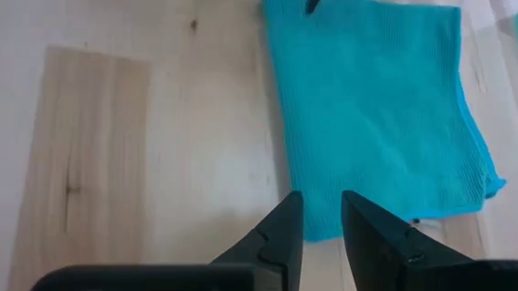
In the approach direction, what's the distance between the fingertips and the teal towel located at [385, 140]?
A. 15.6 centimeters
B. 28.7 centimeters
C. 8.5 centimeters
C
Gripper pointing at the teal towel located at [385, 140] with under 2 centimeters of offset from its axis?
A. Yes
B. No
B
